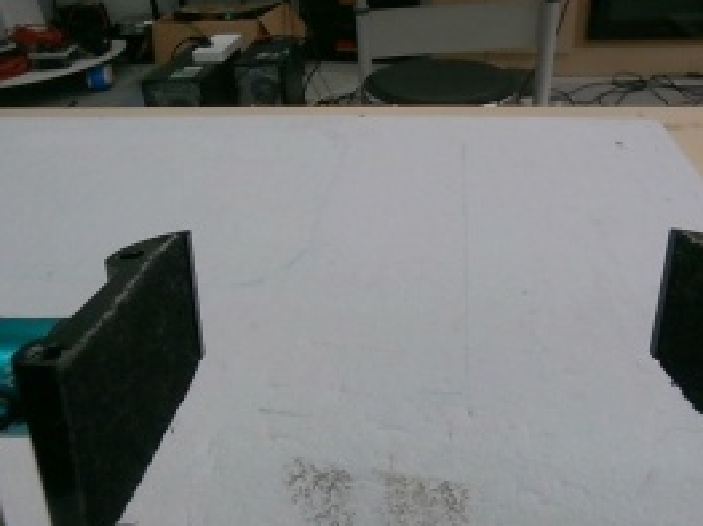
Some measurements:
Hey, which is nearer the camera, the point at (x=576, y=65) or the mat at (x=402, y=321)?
the mat at (x=402, y=321)
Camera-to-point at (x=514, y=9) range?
1.64 metres
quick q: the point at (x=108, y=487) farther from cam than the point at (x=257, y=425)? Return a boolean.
false
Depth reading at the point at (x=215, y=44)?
1.74 metres
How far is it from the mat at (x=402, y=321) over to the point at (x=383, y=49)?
1.63 metres
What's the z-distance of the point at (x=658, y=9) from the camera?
2.34 metres
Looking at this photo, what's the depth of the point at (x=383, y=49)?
1.73 metres
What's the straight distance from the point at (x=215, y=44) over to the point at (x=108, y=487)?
1.85 metres
